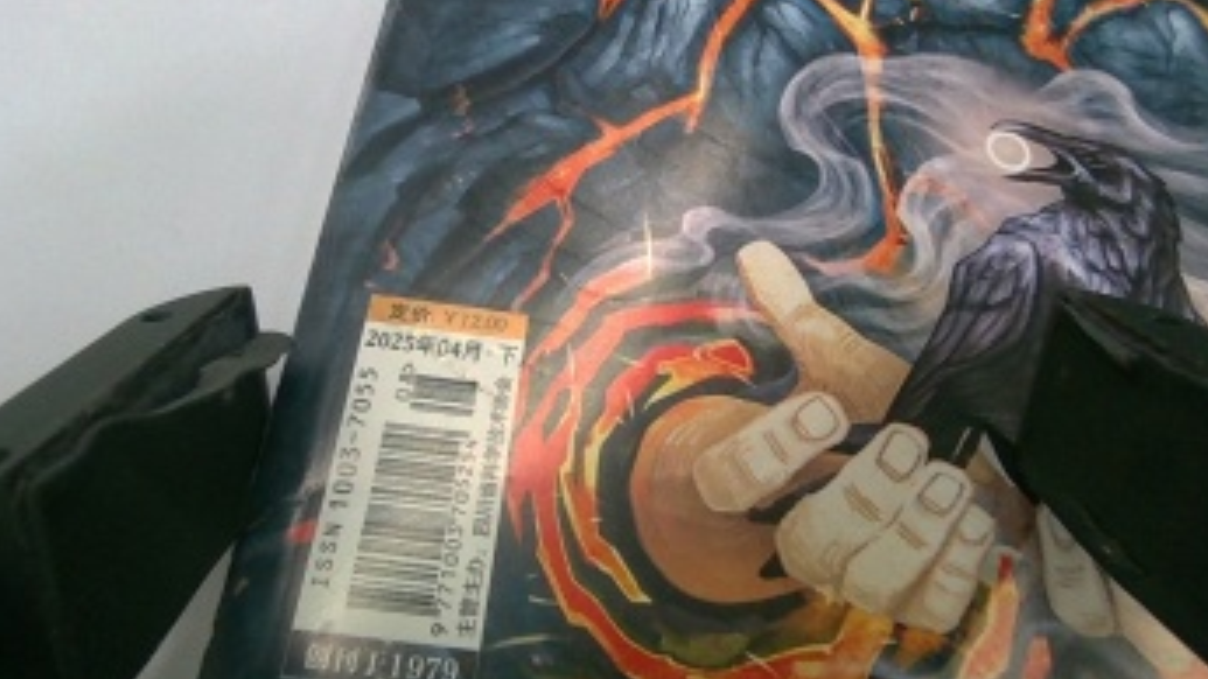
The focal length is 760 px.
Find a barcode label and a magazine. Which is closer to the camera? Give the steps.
Barcode label: at (407, 491), depth ≈ 7.9 cm
Magazine: at (838, 169), depth ≈ 9.9 cm
Compare the depths: 7.9 < 9.9
Answer: barcode label
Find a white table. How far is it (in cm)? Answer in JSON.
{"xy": [85, 96], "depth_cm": 10.8}
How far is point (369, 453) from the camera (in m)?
0.080
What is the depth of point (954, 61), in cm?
10.9
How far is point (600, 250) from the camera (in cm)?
9.2
